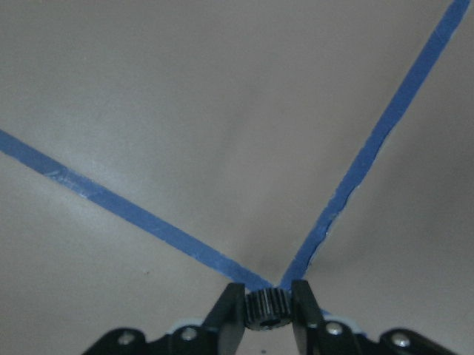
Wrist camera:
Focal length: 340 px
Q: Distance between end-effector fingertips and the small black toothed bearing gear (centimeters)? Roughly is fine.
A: 2
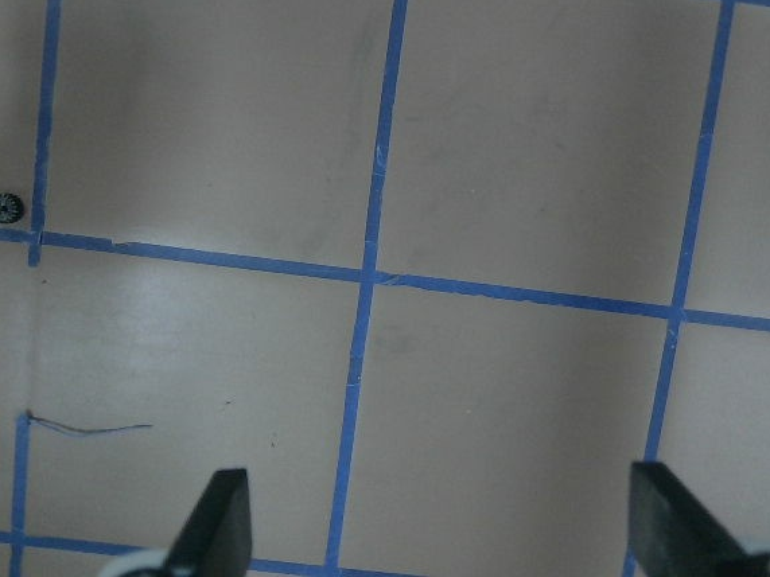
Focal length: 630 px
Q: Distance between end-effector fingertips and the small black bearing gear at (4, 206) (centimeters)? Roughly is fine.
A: 43
